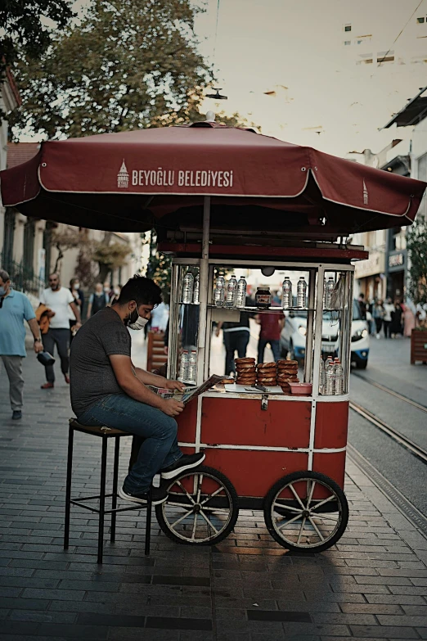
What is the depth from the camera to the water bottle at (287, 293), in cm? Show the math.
Opposite edges: (286, 276), (286, 309)
Physical size across the line of sight ≈ 23.6 cm
Size in pixels = 309 - 276 = 33 px
Focal length ≈ 830 px
Depth = focal length · physical size / size in pixels = 830 · 23.6 / 33 = 593.6 cm
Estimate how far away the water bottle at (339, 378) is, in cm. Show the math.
Opposite edges: (337, 358), (337, 395)
Physical size across the line of sight ≈ 26.4 cm
Size in pixels = 395 - 358 = 37 px
Depth = focal length · physical size / size in pixels = 830 · 26.4 / 37 = 592.2 cm
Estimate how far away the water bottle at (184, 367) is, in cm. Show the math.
Opposite edges: (185, 349), (182, 382)
Physical size across the line of sight ≈ 23.8 cm
Size in pixels = √((185 - 182)² + (382 - 349)²) = 33 px
Depth = focal length · physical size / size in pixels = 830 · 23.8 / 33 = 598.6 cm
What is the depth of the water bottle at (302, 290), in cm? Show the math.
Opposite edges: (302, 276), (301, 308)
Physical size across the line of sight ≈ 23.1 cm
Size in pixels = √((302 - 301)² + (308 - 276)²) = 32 px
Depth = focal length · physical size / size in pixels = 830 · 23.1 / 32 = 599.2 cm
